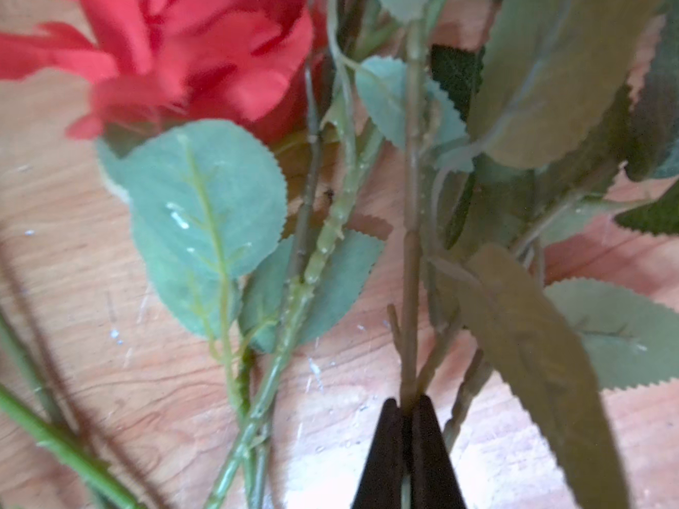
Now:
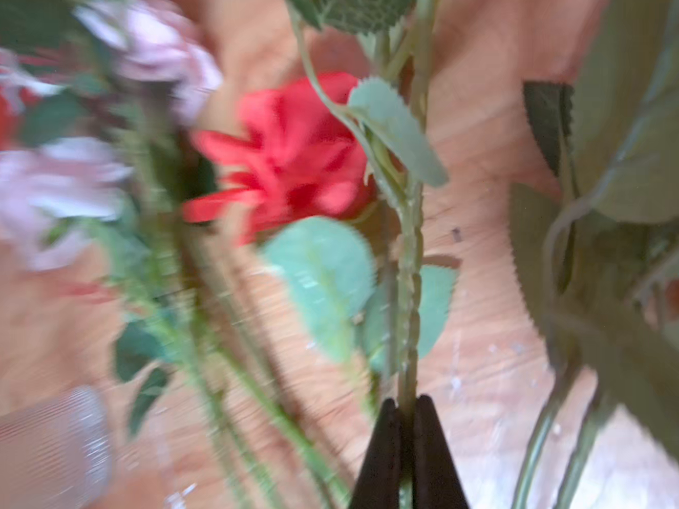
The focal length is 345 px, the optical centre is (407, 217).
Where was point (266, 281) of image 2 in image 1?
[46, 245]
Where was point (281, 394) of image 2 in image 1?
[58, 405]
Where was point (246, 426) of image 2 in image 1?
out of view
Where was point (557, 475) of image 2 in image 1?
hidden
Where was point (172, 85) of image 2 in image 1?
out of view
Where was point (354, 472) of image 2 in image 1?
[169, 495]
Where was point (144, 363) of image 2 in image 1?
out of view
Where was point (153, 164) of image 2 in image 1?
out of view
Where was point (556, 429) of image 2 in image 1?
hidden
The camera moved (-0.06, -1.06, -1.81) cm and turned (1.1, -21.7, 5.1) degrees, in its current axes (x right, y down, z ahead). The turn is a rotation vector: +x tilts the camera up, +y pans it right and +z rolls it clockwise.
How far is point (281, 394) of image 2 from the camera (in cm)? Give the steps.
In image 1: (58, 405)
Lens distortion: small, but non-square pixels can throw off triangulation
Estimated depth ≈ 19.0 cm
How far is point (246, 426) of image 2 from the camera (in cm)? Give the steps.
In image 1: out of view, so can't triangulate
Estimated depth ≈ 20.4 cm
